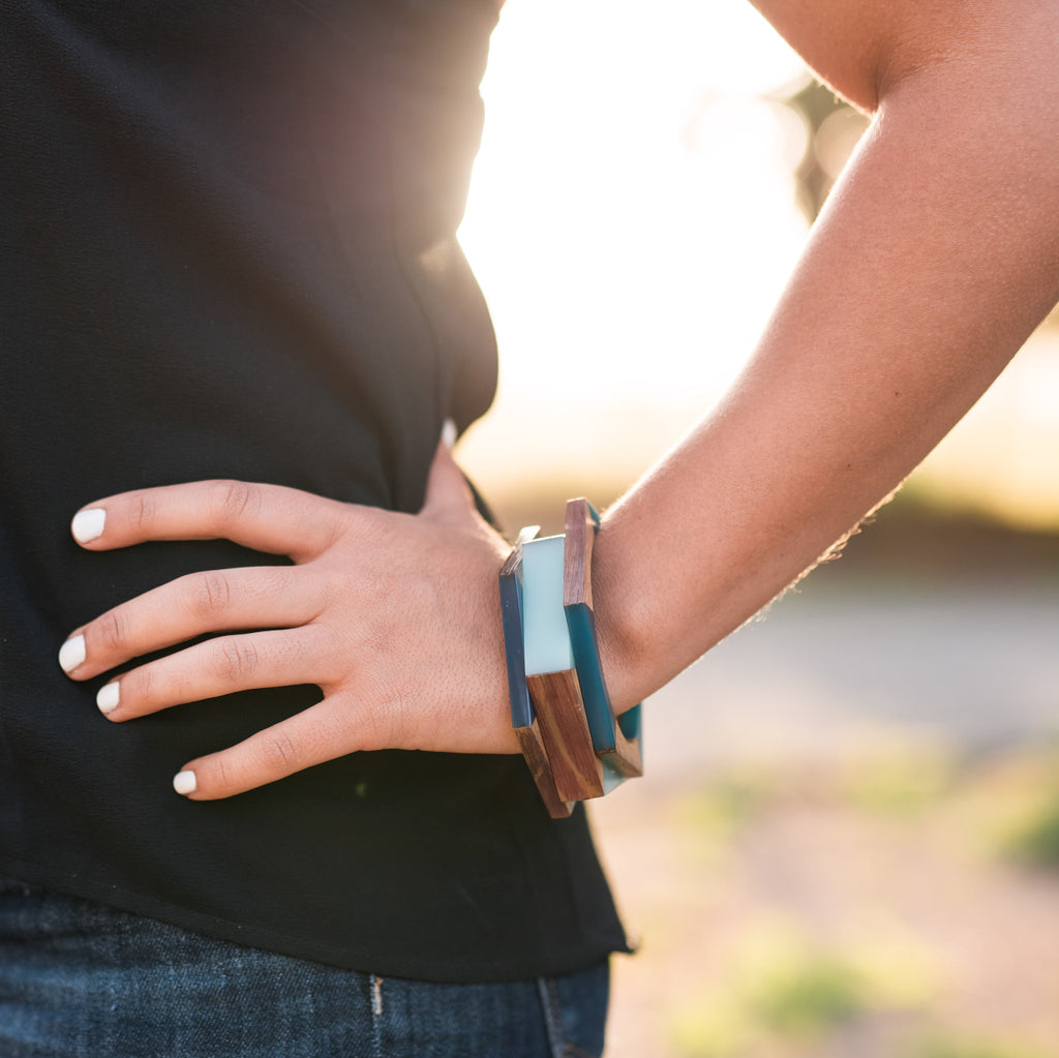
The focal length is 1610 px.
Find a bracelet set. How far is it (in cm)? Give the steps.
Position in the image: (564, 667)
Edge pixels: (538, 527), (582, 797)
Size in pixels = √((582 - 538)² + (797 - 527)²) = 274 px
Real size ≈ 8.3 cm
Distance = focal length · real size / size in pixels = 1610 · 8.3 / 274 = 48.8 cm
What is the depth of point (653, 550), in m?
0.49
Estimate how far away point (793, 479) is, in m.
0.48
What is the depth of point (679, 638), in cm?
49.6
